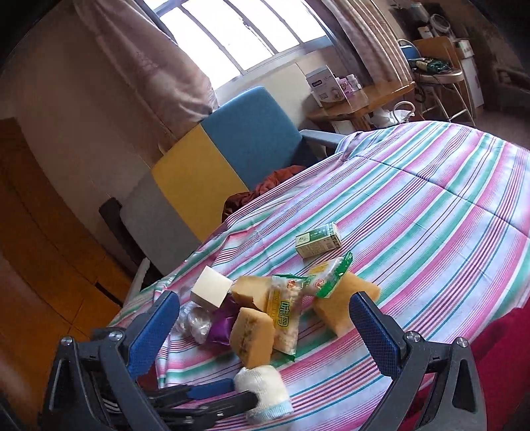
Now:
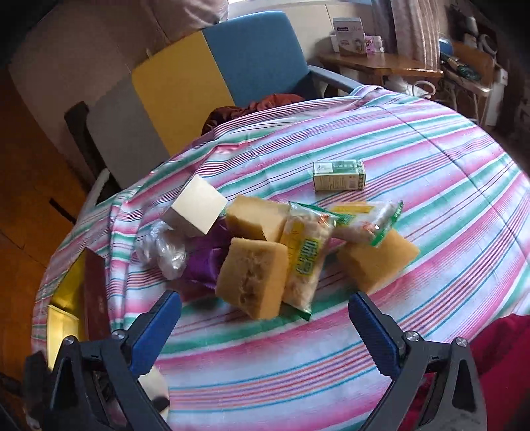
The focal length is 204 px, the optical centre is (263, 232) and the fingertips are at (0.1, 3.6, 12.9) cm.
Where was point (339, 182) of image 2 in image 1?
[318, 247]
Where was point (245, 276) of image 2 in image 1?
[243, 336]
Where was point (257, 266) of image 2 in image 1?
[248, 326]
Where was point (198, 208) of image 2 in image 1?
[211, 289]
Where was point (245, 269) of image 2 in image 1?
[243, 331]
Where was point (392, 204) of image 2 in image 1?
[343, 258]
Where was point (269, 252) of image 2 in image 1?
[251, 315]
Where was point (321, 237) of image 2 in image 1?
[291, 298]
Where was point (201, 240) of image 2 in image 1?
[219, 312]
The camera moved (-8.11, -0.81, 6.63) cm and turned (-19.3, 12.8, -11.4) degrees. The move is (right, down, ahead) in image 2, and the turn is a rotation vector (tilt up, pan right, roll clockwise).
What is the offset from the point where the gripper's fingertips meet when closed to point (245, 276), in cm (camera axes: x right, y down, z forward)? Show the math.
Match in image 1: (243, 336)
Lens distortion: too large to triangulate
Estimated depth ≈ 17.8 cm
Right of the camera = (x - centre x) · depth / focal length = (245 - 263) · 17.8 / 204 = -1.6 cm
Down from the camera = (y - centre y) · depth / focal length = (276 - 232) · 17.8 / 204 = 3.8 cm
Offset = (right, down, depth) - fingertips = (-1.6, 3.8, 17.8) - (0.1, 3.6, 12.9) = (-1.7, 0.2, 4.9) cm
Would closing now pinch that exact spot? no
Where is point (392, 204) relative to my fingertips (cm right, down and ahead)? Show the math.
Match in image 1: (343, 258)
Lens distortion: too large to triangulate
Estimated depth ≈ 15.9 cm
Right of the camera ≈ 11.8 cm
Down from the camera ≈ -2.5 cm
Offset = (right, down, depth) - fingertips = (11.8, -2.5, 15.9) - (0.1, 3.6, 12.9) = (11.7, -6.1, 3.0) cm
Would closing now pinch that exact spot? no
